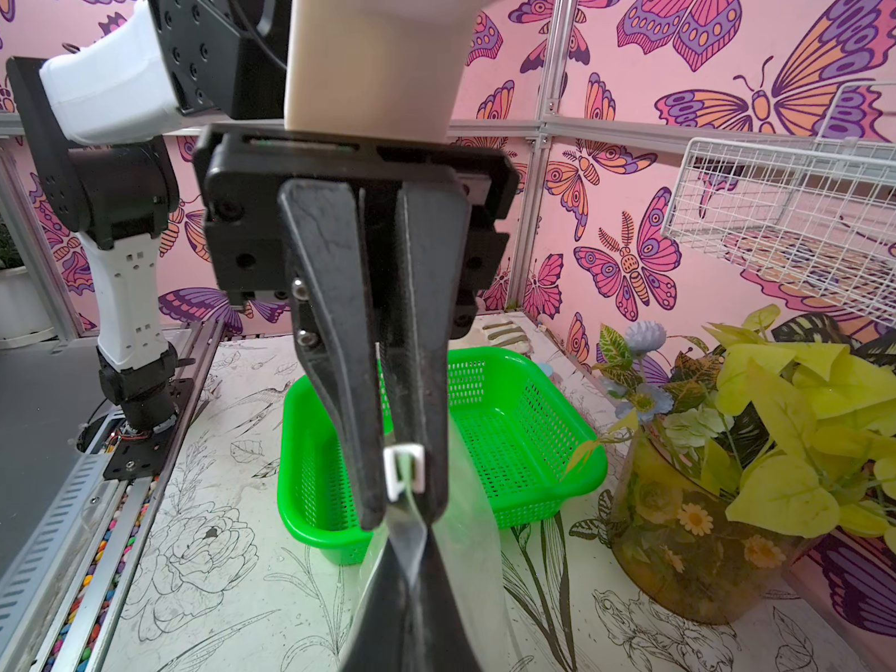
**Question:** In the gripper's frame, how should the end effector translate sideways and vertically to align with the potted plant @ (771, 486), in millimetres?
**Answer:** right 228 millimetres; down 101 millimetres

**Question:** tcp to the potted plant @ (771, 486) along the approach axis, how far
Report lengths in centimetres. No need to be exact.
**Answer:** 11 centimetres

